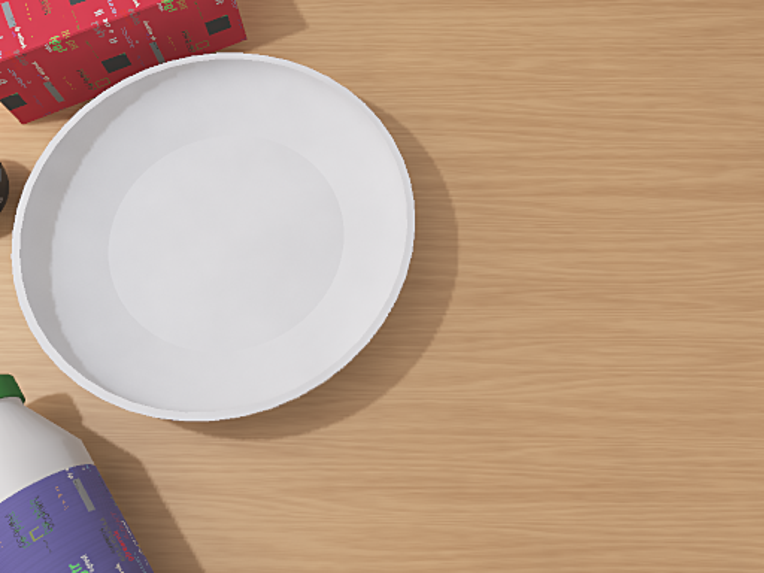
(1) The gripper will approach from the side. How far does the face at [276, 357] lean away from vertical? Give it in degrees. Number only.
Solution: 71
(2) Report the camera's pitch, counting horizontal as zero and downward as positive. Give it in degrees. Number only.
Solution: 71
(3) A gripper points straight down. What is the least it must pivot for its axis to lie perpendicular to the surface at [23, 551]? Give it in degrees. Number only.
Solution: 5
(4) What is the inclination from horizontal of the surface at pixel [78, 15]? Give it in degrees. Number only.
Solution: 0
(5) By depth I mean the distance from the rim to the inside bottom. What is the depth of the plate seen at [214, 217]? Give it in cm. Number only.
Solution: 3
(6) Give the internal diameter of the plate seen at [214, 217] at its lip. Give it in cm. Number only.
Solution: 21
